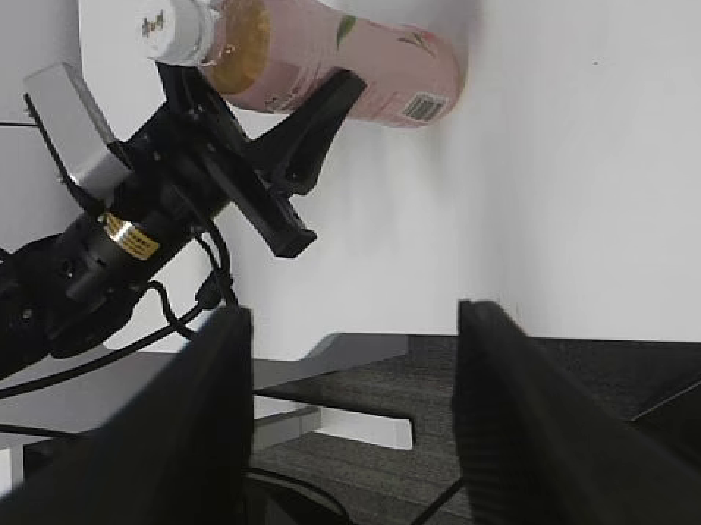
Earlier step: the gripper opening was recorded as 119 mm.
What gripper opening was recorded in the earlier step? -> 119 mm
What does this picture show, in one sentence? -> It shows a wrist-camera view of a white table where a black robotic gripper is positioned at a pink bottle lying on its side.
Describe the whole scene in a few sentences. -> A black robot gripper with cables reaches over a white tabletop, next to a pink bottle with a white cap lying on its side. Below the table edge there is a dark grey floor with some cables and a white bar-like piece. Two blurry dark shapes, likely the fingers of the gripper carrying the camera, rise from the bottom of the view.
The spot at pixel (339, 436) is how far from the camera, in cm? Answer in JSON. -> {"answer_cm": 165.6}
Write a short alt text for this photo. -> A black robot gripper beside a pink bottle lying on a white table.
